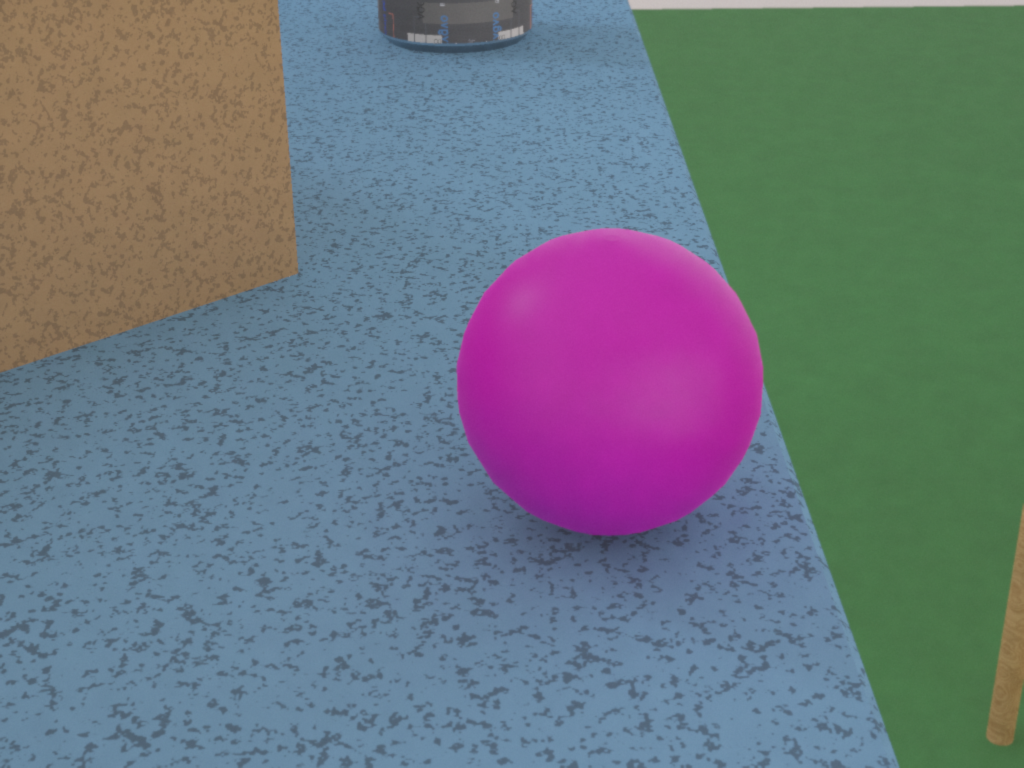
> Would you mind estimating how wide the ball at (x=609, y=381) is in inches? Tell me briefly.
roughly 2.1 in
> Estimate the distance between the camera and the ball at (x=609, y=381). Report lengths in inches. Tell me briefly.
Approximately 9.9 in.
